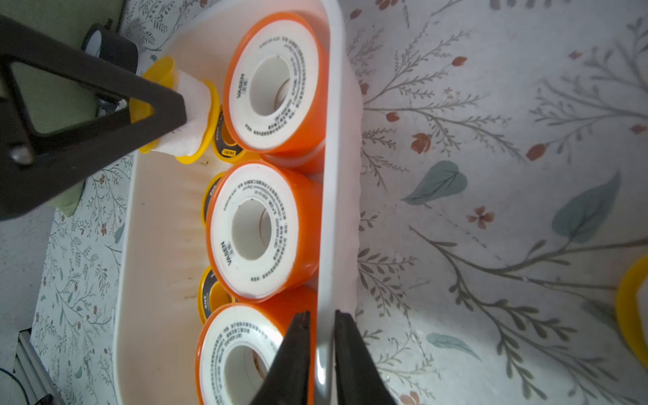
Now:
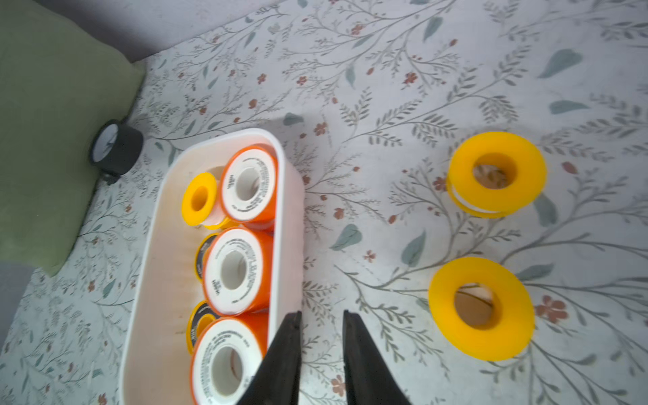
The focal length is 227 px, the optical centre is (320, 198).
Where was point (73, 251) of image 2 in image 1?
[84, 190]
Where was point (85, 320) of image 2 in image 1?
[102, 264]
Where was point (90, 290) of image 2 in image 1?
[103, 233]
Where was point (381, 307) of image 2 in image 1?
[500, 304]
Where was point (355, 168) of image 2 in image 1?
[458, 60]
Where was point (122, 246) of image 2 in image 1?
[127, 187]
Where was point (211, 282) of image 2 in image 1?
[220, 245]
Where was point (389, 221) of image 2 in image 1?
[528, 155]
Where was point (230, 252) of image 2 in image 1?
[244, 201]
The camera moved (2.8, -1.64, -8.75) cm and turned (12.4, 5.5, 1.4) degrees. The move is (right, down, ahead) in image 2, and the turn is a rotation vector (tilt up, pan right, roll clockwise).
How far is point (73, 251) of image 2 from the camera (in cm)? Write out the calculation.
In image 1: (84, 190)
Lens distortion: small
Corrected for the turn = (84, 190) rotated by (-12.4, -5.5, -1.4) degrees = (28, 249)
Disparity in x = 28 - 73 = -45 px
Pixels from centre = 28 - 320 = -292 px
Depth = (focal length * move right - pixels from centre * move ahead) / disparity = (227 * 2.8 - (-292) * (-8.75)) / (-45) = (635.6 - 2555) / (-45) = -1919.4 / (-45) = 42.7 cm
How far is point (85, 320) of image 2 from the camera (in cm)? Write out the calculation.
In image 1: (102, 264)
Lens distortion: small, but non-square pixels can throw off triangulation
Depth ≈ 35.5 cm
